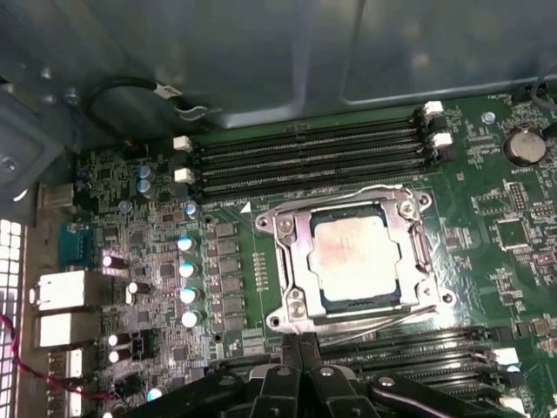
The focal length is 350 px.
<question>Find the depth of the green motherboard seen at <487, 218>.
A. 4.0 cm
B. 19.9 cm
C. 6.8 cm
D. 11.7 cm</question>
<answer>B</answer>
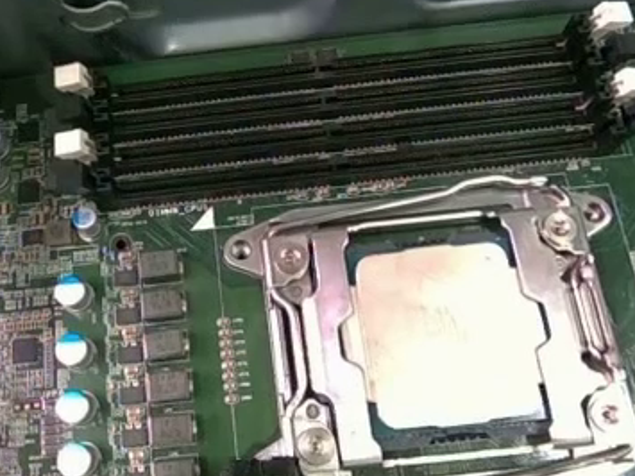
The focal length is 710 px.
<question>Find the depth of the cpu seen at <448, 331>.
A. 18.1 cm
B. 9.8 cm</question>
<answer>A</answer>
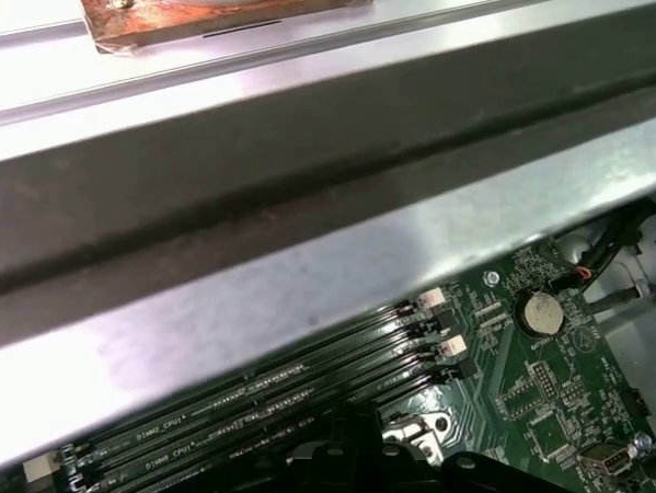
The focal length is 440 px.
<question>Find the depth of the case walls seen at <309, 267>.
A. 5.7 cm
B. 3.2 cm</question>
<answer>B</answer>
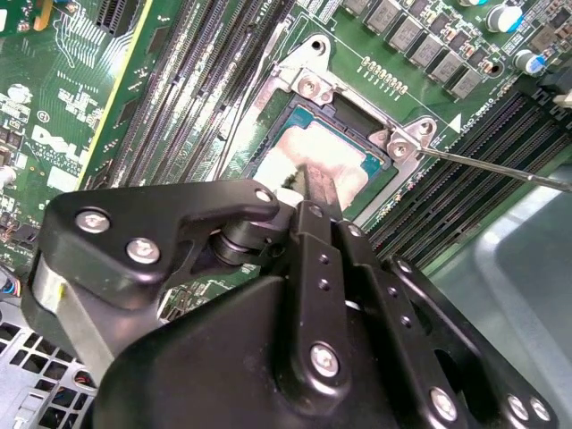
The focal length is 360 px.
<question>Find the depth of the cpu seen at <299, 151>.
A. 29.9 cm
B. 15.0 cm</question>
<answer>B</answer>
